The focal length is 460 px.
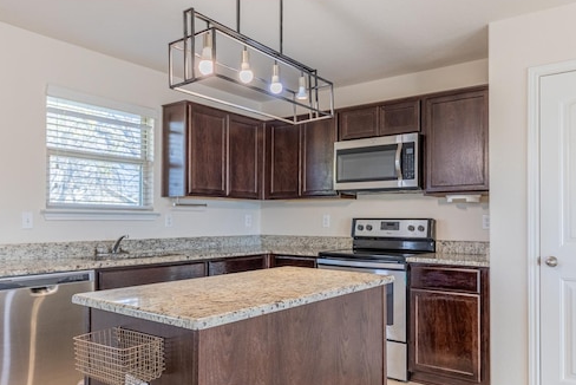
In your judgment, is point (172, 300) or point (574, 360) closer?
point (172, 300)

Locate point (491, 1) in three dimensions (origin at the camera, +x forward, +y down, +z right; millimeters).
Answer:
(2726, -1104, 1183)

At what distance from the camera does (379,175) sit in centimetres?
372

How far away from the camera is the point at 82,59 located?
351 cm

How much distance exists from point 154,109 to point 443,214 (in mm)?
2583

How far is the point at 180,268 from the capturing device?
336 cm

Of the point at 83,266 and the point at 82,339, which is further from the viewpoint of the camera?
the point at 83,266

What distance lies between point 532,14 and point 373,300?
2069 mm

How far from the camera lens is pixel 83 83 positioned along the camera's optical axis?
11.5 ft

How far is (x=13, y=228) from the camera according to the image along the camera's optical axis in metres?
3.06

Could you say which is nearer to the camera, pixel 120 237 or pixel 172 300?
pixel 172 300

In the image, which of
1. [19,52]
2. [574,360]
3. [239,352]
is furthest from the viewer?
[19,52]

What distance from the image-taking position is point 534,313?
2.75m

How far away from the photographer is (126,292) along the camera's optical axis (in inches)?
69.4

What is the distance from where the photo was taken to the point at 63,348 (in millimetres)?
2672

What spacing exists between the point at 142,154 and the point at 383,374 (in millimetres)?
2678

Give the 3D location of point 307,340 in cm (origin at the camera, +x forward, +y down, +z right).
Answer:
(173, 56, 7)

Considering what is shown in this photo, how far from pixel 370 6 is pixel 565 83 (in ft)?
4.06

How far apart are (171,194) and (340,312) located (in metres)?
2.38

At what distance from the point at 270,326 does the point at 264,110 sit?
3.80 meters

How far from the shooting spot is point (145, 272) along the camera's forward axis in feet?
10.2

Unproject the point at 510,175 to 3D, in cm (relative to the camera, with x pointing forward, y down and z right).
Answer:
(290, -11, 140)

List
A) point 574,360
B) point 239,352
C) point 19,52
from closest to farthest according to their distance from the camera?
point 239,352 < point 574,360 < point 19,52
